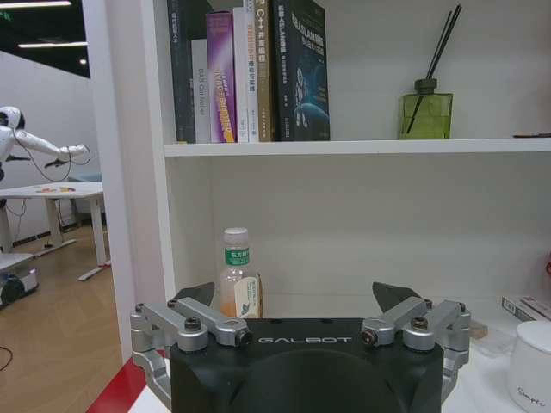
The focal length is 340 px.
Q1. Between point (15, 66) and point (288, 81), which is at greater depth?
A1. point (15, 66)

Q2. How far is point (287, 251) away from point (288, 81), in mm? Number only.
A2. 385

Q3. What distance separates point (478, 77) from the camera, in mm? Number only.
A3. 664

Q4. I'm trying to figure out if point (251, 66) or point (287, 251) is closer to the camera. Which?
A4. point (251, 66)

